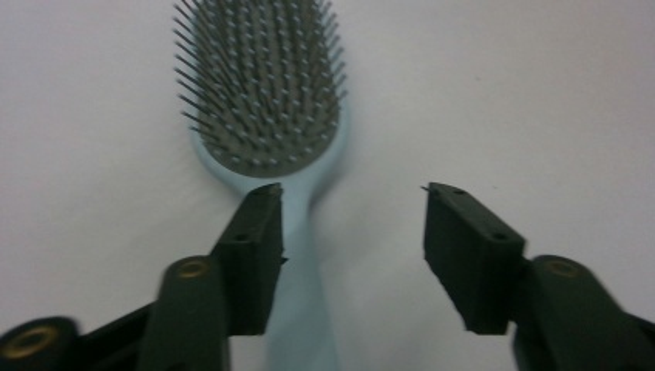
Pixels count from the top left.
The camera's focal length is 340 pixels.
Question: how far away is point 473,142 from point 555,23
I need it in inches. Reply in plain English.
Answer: The vector from point 555,23 to point 473,142 has a length of 4in.

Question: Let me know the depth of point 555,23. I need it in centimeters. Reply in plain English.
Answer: In camera coordinates, point 555,23 has a depth of 19cm.

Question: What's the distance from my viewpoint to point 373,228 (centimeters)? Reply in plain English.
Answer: In this image, the depth of point 373,228 is roughly 16cm.

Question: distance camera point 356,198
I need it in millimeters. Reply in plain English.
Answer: Relative to the camera, point 356,198 sits at a depth of 161mm.

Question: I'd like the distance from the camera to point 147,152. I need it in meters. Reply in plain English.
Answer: Point 147,152 sits 0.17m from the camera.

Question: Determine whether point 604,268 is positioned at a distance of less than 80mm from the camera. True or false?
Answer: False.

